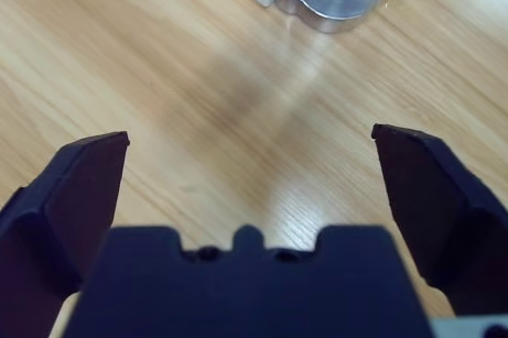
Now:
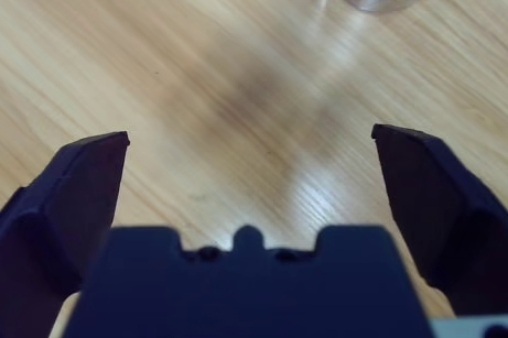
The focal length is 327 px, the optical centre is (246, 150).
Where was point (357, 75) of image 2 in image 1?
[318, 82]
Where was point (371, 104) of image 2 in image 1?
[331, 106]
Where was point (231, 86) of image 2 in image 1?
[218, 95]
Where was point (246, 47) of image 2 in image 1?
[226, 62]
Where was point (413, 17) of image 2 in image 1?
[360, 35]
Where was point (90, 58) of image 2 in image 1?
[94, 73]
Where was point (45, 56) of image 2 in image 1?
[54, 72]
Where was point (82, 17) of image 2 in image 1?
[87, 39]
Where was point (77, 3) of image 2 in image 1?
[83, 28]
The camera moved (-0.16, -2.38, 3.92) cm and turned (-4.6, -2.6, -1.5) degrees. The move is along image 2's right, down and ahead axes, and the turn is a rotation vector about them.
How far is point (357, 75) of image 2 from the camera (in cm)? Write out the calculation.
Same point in image 1: (318, 82)
Lens distortion: small
Corrected for the turn = (318, 82) rotated by (4.6, 2.6, 1.5) degrees = (338, 55)
Shift in y = 55 - 75 = -20 px
Pixels from centre = 55 - 150 = -95 px
Depth = (focal length × move down - pixels from centre × move ahead) / shift = (327 × (-2.38) - (-95) × 3.92) / (-20) = (-778.26 - (-372.4)) / (-20) = -405.86 / (-20) = 20.3 cm
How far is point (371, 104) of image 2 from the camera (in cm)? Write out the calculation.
Same point in image 1: (331, 106)
Lens distortion: small
Corrected for the turn = (331, 106) rotated by (4.6, 2.6, 1.5) degrees = (350, 81)
Shift in y = 81 - 104 = -23 px
Pixels from centre = 81 - 150 = -69 px
Depth = (focal length × move down - pixels from centre × move ahead) / shift = (327 × (-2.38) - (-69) × 3.92) / (-23) = (-778.26 - (-270.48)) / (-23) = -507.78 / (-23) = 22.1 cm
